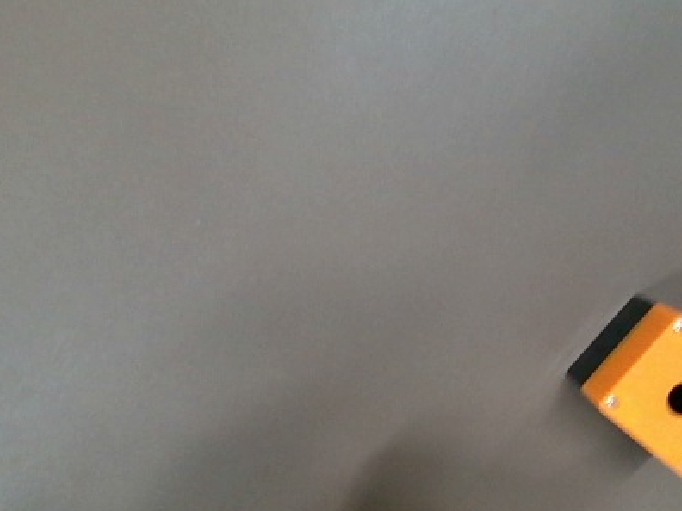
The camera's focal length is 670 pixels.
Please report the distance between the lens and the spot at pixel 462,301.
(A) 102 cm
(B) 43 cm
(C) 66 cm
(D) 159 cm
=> (B)
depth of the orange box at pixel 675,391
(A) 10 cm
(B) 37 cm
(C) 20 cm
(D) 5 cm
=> (B)
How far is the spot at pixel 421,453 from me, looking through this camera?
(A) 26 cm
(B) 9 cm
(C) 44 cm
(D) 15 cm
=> (C)
